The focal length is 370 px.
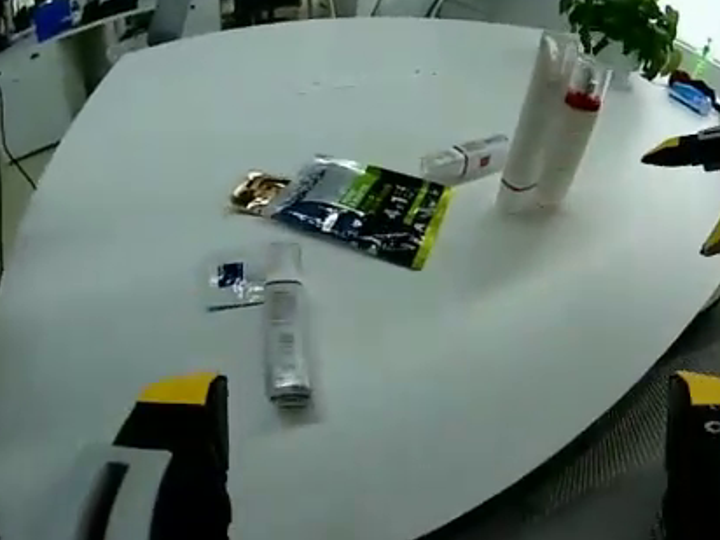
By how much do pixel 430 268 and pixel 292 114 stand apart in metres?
0.328

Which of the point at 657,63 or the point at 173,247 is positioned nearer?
the point at 173,247

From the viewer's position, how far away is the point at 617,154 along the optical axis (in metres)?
0.455

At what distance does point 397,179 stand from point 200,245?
214 millimetres

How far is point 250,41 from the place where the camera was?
0.789m

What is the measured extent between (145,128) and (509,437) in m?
0.597

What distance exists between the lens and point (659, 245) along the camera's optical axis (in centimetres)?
31.8

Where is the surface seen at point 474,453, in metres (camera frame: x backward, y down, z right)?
(-0.204, 0.118, 0.064)

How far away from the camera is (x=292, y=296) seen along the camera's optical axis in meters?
0.252

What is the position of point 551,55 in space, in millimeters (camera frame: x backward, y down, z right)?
(-224, -168, 144)

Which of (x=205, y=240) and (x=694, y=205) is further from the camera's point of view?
(x=694, y=205)

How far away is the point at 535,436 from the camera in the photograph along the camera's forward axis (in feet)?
0.675

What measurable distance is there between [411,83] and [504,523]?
0.640 metres

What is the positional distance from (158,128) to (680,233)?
2.451 ft

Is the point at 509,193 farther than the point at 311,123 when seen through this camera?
No

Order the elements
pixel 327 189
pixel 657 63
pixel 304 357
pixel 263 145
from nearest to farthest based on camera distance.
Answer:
1. pixel 304 357
2. pixel 327 189
3. pixel 263 145
4. pixel 657 63

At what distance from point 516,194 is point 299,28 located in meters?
0.883

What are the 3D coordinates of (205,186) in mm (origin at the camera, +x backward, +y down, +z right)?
(-379, -85, -176)

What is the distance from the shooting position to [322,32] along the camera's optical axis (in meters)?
0.846

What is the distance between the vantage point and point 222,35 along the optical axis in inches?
33.42

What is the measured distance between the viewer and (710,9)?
0.997 meters

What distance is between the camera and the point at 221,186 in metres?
0.378

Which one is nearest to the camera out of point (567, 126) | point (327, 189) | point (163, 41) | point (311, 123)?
point (567, 126)
